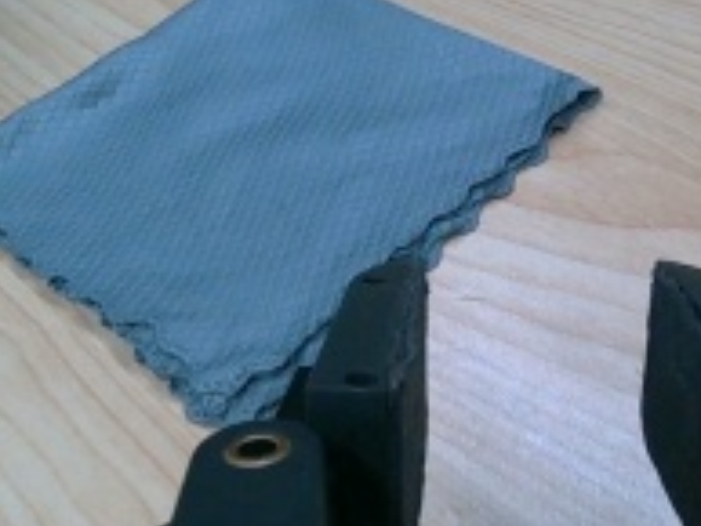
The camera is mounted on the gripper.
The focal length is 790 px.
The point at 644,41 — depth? 210 mm
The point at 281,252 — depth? 186 mm
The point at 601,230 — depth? 170 mm
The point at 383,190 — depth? 192 mm
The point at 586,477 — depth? 134 mm
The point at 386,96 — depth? 216 mm
